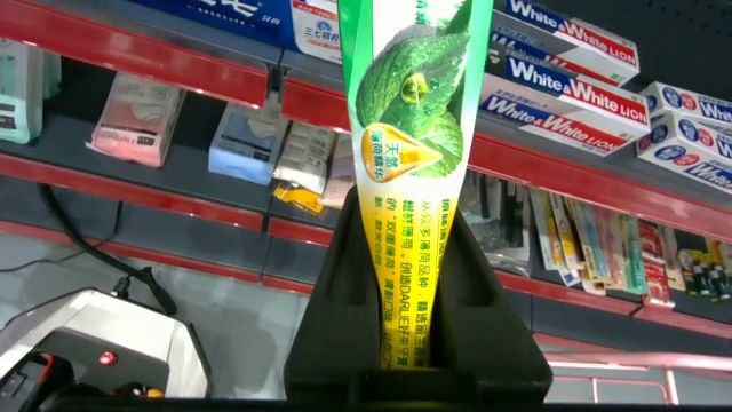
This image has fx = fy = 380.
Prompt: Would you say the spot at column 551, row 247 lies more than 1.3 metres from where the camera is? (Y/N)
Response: N

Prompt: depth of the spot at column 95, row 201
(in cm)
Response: 98.4

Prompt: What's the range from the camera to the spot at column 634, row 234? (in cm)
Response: 90.3

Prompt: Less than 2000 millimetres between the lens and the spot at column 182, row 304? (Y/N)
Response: Y

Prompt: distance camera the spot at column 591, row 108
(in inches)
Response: 13.6

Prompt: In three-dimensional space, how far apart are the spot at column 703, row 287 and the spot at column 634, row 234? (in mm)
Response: 244

